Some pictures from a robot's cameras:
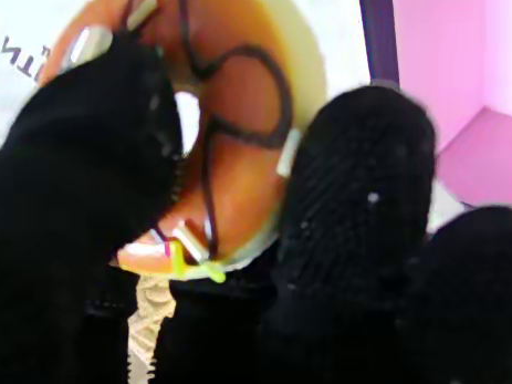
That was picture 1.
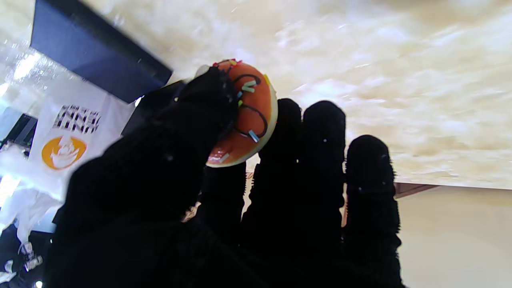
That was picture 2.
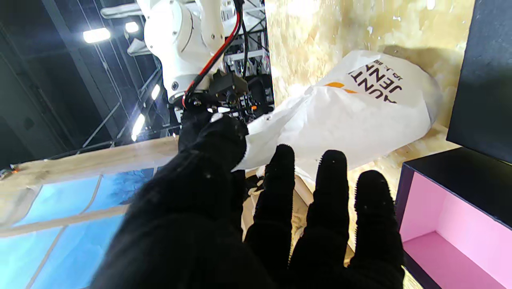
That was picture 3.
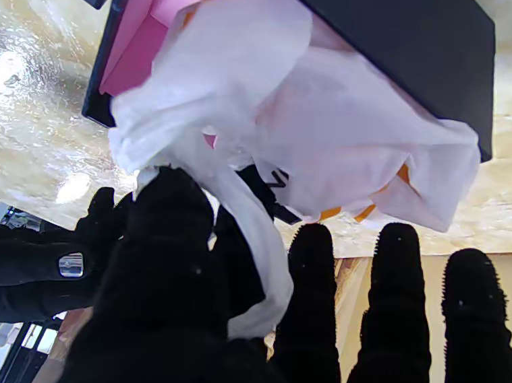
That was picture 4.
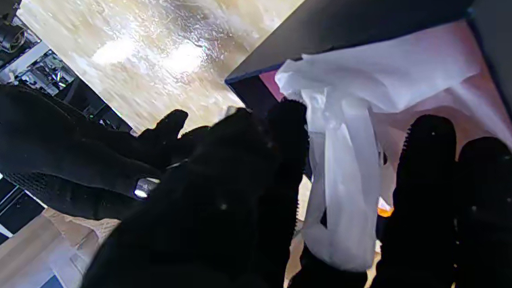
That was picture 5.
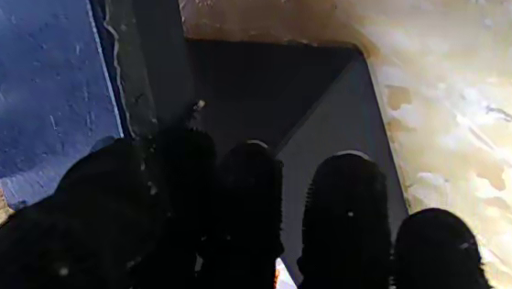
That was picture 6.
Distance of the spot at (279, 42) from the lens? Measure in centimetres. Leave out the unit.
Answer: 23.0
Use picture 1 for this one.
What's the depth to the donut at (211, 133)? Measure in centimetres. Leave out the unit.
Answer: 11.8
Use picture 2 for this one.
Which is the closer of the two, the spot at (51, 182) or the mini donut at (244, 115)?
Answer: mini donut at (244, 115)
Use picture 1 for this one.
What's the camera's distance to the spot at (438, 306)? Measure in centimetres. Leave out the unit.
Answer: 9.1
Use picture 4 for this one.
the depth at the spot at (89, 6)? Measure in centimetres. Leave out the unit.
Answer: 23.3
